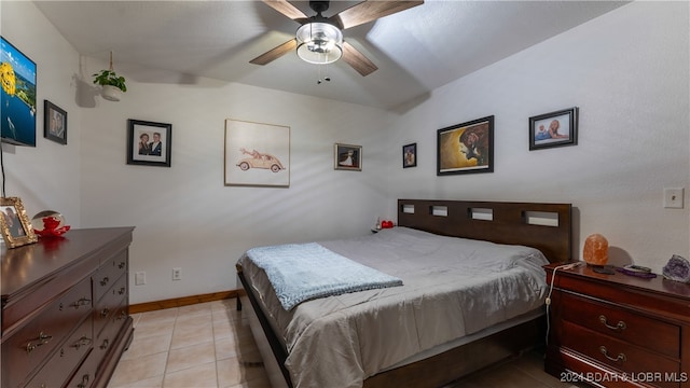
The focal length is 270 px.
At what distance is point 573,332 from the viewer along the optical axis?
169 centimetres

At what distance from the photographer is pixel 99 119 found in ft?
8.39

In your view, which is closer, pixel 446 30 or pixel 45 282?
pixel 45 282

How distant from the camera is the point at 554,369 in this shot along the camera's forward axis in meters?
1.75

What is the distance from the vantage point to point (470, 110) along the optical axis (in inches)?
113

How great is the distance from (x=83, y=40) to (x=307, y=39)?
2010 mm

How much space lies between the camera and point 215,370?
5.96ft

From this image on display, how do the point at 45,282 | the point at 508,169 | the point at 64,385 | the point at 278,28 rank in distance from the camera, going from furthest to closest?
the point at 508,169, the point at 278,28, the point at 64,385, the point at 45,282

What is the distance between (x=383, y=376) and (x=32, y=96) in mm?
2653

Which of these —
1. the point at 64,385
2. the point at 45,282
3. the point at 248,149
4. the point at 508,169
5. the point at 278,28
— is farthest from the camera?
the point at 248,149

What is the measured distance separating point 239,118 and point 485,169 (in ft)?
9.07

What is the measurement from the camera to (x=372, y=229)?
13.0ft

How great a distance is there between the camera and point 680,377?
4.25 feet

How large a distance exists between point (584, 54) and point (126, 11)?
338 centimetres

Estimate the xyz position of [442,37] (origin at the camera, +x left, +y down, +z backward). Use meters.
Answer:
(-0.80, -1.28, -2.19)

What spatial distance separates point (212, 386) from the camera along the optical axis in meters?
1.67

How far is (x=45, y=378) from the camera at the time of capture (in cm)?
96

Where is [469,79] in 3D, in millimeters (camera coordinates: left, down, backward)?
(-1334, -1230, -2869)

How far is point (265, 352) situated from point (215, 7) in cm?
230

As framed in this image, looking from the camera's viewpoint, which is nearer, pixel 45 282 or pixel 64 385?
pixel 45 282

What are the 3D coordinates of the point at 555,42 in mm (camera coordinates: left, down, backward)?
(-1725, -1240, -2191)

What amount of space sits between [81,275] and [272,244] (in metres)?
2.09

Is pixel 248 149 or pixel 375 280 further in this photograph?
pixel 248 149
